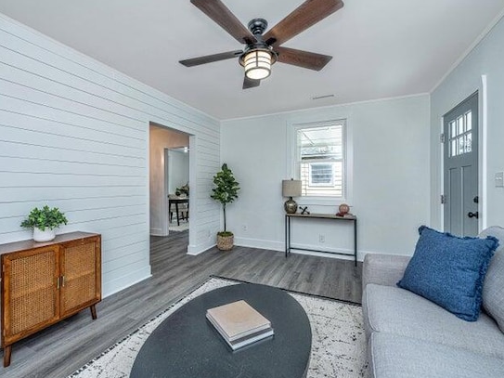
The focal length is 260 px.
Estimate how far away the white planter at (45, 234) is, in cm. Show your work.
Edge pixels: (32, 234), (55, 235)
Real size ≈ 18.7 cm
Apparent size = √((55 - 32)² + (235 - 234)²) = 23 px
Depth = focal length × real size / apparent size = 260 × 18.7 / 23 = 211.4 cm
